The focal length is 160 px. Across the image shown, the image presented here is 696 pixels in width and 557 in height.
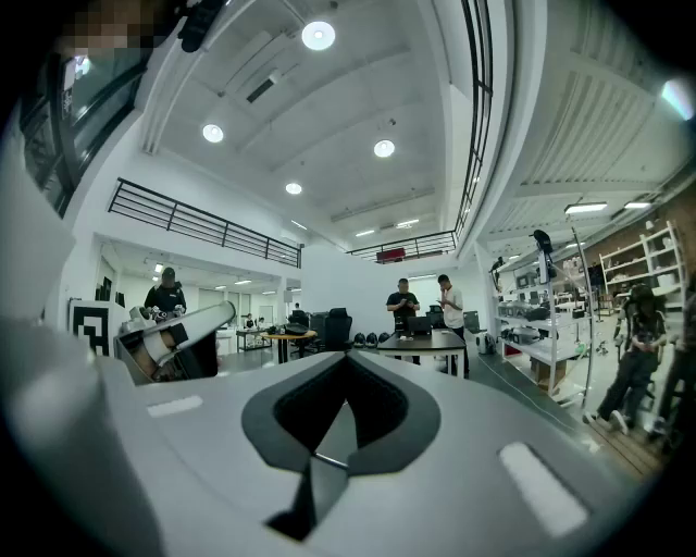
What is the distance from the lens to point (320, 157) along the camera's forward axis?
445.0 cm

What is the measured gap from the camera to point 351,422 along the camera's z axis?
1.21 metres

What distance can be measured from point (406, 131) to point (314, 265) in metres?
4.94

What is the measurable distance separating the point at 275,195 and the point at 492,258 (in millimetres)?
6630

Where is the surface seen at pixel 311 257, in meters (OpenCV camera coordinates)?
(-1.275, -0.559, 5.577)

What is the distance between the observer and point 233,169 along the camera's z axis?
156.46 inches

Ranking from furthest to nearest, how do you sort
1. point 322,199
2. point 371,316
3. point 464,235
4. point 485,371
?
point 322,199 → point 371,316 → point 464,235 → point 485,371

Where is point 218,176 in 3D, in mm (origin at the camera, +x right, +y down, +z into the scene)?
(-3891, -2886, 3718)

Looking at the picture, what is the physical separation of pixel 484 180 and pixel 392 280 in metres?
3.43

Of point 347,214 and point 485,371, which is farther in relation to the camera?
point 347,214

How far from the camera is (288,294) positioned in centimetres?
471.2

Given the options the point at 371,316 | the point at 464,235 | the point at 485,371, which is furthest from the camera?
the point at 371,316

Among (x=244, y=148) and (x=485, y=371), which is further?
(x=244, y=148)

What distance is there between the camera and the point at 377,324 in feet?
14.69

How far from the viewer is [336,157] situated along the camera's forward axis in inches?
176.54

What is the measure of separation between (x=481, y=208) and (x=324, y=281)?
4431mm

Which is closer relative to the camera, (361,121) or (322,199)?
(361,121)

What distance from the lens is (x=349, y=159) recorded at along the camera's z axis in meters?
4.58

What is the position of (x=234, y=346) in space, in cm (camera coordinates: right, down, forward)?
(-310.8, 199.2, 374.0)

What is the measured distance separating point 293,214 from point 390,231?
5.26 m

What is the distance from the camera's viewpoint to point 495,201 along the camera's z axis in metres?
1.71

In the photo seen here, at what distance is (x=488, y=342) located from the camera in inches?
91.81

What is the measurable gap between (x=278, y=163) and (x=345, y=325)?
5251mm
